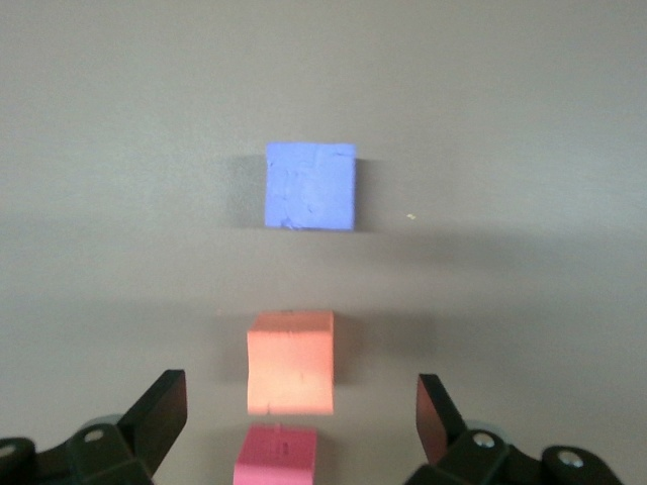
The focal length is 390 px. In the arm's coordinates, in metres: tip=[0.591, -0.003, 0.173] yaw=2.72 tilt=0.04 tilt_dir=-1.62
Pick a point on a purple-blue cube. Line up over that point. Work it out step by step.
Purple-blue cube: at (310, 176)
Where the gripper would land: (317, 307)
Offset right in the picture ≈ 0.000 m
Offset up in the picture ≈ 0.106 m
Picture right, in the arm's axes = (cos(yaw), sin(yaw)) = (cos(2.72), sin(2.72)) = (-0.912, 0.409)
Picture up, in the arm's axes = (-sin(yaw), cos(yaw)) = (-0.409, -0.912)
Move = offset right · picture right + offset up · picture up = 0.000 · (-0.912, 0.409) + 0.106 · (-0.409, -0.912) = (-0.043, -0.097) m
Goal = tip + move = (0.591, -0.003) + (-0.043, -0.097) = (0.548, -0.100) m
Length of the move = √((-0.043)² + (-0.097)²) = 0.106 m
Lined up already (within 0.02 m)? 0.106 ≥ 0.02, so no
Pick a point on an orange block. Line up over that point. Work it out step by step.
Orange block: at (288, 343)
Where the gripper would land: (317, 307)
Offset right in the picture ≈ -0.019 m
Offset up in the picture ≈ -0.013 m
Picture right, in the arm's axes = (cos(yaw), sin(yaw)) = (cos(2.72), sin(2.72)) = (-0.912, 0.409)
Picture up, in the arm's axes = (-sin(yaw), cos(yaw)) = (-0.409, -0.912)
Move = offset right · picture right + offset up · picture up = -0.019 · (-0.912, 0.409) + (-0.013) · (-0.409, -0.912) = (0.023, 0.004) m
Goal = tip + move = (0.591, -0.003) + (0.023, 0.004) = (0.614, 0.001) m
Length of the move = √(0.023² + 0.004²) = 0.023 m
Lined up already (within 0.02 m)? 0.023 ≥ 0.02, so no
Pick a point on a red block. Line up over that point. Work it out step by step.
Red block: at (277, 455)
Where the gripper would land: (317, 307)
Offset right in the picture ≈ -0.033 m
Offset up in the picture ≈ -0.112 m
Picture right, in the arm's axes = (cos(yaw), sin(yaw)) = (cos(2.72), sin(2.72)) = (-0.912, 0.409)
Picture up, in the arm's axes = (-sin(yaw), cos(yaw)) = (-0.409, -0.912)
Move = offset right · picture right + offset up · picture up = -0.033 · (-0.912, 0.409) + (-0.112) · (-0.409, -0.912) = (0.076, 0.089) m
Goal = tip + move = (0.591, -0.003) + (0.076, 0.089) = (0.667, 0.086) m
Length of the move = √(0.076² + 0.089²) = 0.117 m
Lined up already (within 0.02 m)? 0.117 ≥ 0.02, so no
